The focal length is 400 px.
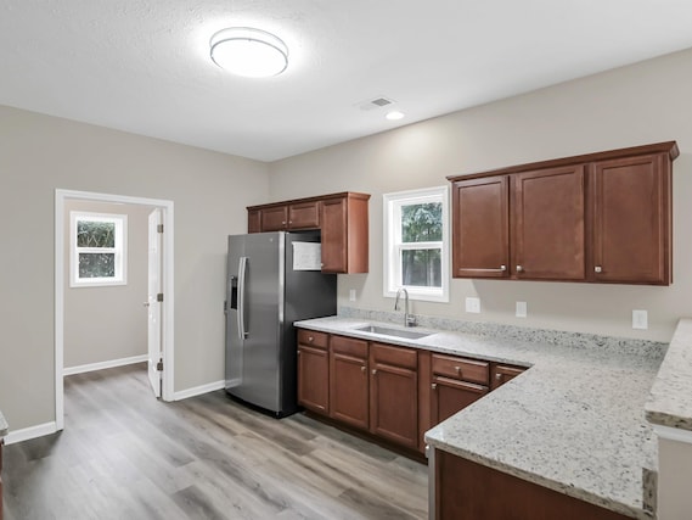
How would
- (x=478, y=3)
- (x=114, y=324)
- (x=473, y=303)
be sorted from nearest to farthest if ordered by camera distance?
1. (x=478, y=3)
2. (x=473, y=303)
3. (x=114, y=324)

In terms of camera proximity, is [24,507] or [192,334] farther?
[192,334]

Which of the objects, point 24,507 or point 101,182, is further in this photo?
point 101,182

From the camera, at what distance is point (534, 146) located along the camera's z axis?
3018 mm

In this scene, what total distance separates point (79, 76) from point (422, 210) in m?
2.87

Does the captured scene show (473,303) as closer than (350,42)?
No

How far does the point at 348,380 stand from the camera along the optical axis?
137 inches

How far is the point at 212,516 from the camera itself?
92.5 inches

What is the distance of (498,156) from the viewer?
320cm

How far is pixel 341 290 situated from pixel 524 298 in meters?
1.92

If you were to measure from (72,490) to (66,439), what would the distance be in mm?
936

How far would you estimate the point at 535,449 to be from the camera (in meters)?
1.29

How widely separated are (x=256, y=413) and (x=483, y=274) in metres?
2.57

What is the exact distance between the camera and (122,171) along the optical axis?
3.94 metres

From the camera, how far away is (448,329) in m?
3.45

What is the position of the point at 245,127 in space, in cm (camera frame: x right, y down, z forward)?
(-97, -128, 386)

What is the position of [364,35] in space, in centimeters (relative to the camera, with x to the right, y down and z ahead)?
(10, -127, 228)

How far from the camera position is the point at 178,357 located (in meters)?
4.35

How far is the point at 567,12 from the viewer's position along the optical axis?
82.2 inches

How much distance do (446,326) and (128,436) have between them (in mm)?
2879

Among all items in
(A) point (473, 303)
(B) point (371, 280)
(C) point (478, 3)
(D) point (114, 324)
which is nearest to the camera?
(C) point (478, 3)

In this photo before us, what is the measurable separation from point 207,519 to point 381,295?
233 centimetres

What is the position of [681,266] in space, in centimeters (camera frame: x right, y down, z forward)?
(201, 4, 243)
